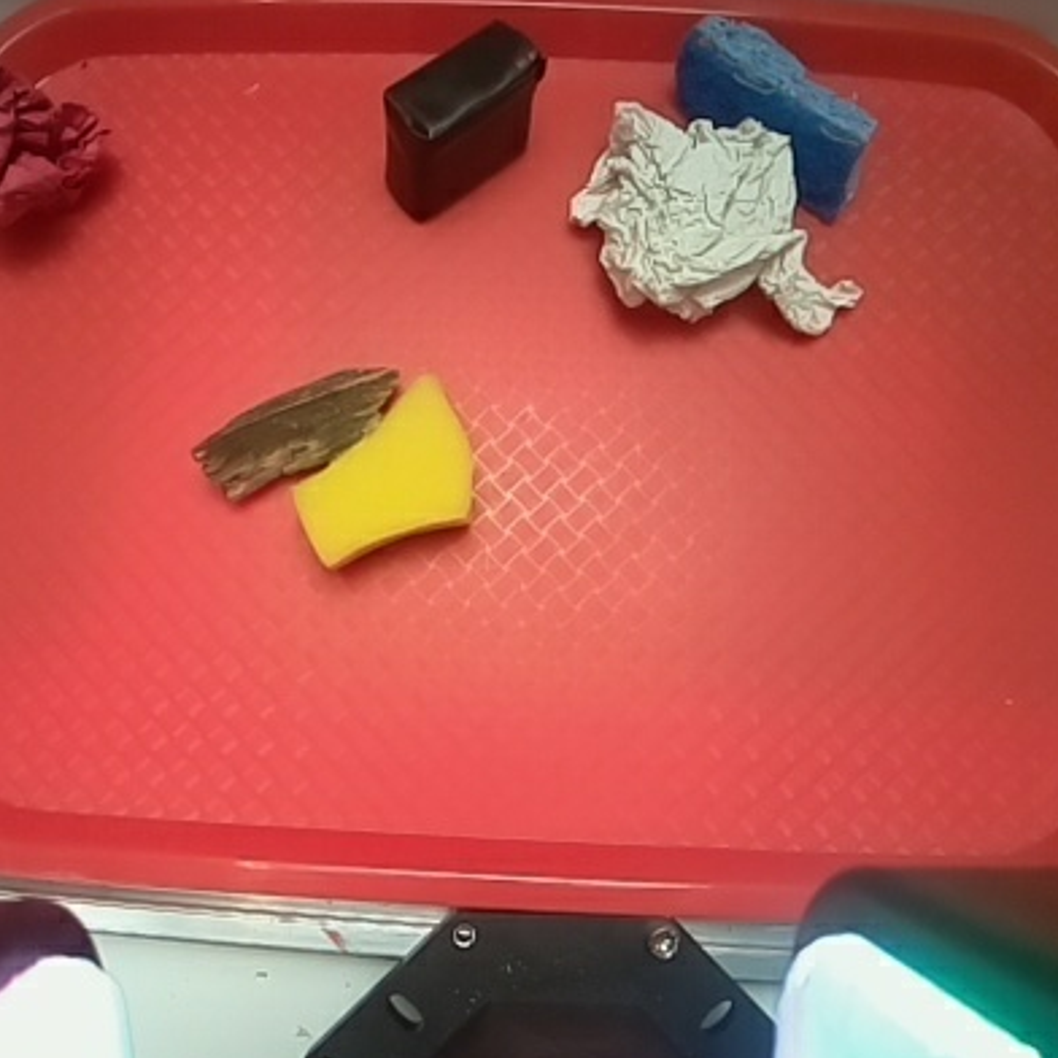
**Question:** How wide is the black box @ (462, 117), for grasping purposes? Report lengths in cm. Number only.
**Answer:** 5.7

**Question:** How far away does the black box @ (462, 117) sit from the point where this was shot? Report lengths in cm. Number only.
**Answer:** 26.1

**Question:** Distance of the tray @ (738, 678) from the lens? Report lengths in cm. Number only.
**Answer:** 28.3

